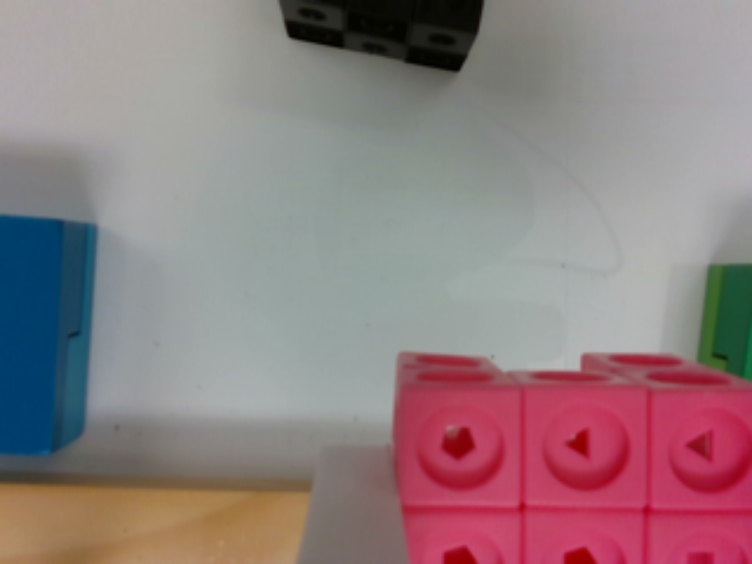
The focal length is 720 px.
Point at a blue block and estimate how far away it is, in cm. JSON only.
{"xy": [48, 254], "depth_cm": 20.6}
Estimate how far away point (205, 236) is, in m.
0.231
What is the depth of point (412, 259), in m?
0.234
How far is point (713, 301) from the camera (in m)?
0.234
